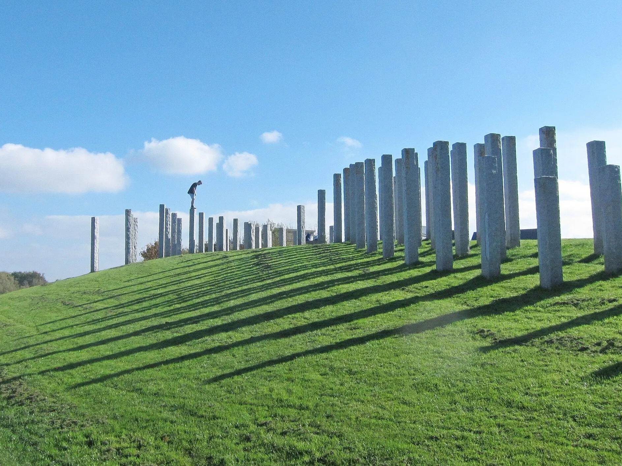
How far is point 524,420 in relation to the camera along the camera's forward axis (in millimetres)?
5952

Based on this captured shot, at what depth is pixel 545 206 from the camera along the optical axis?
1152 centimetres

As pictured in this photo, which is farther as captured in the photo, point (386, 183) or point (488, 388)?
point (386, 183)

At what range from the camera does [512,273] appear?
42.3ft

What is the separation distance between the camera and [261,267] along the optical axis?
68.8 ft

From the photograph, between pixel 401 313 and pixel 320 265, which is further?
pixel 320 265

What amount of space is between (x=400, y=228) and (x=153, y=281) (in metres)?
10.3

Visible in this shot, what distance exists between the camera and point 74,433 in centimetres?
743

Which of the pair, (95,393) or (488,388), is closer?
(488,388)

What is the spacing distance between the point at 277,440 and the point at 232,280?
12877 millimetres

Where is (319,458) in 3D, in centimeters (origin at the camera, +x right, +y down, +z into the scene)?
(10, 242, 579)

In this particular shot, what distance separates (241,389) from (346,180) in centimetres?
1763

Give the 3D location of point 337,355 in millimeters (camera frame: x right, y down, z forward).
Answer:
(435, 2006, 8801)

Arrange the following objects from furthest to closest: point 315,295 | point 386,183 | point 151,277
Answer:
point 151,277 > point 386,183 > point 315,295

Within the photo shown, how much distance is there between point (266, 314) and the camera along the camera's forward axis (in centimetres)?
1247

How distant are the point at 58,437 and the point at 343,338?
4.76 m

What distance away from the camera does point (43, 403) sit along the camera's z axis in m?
8.90

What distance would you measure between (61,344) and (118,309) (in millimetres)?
3780

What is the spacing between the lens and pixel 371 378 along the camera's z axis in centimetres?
768

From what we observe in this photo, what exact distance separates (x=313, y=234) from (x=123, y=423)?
115 feet

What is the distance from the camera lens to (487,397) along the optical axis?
6.57m

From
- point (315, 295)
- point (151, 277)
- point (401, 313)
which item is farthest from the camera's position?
point (151, 277)

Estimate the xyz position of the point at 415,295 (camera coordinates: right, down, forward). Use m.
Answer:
(2.33, 1.40, 12.04)
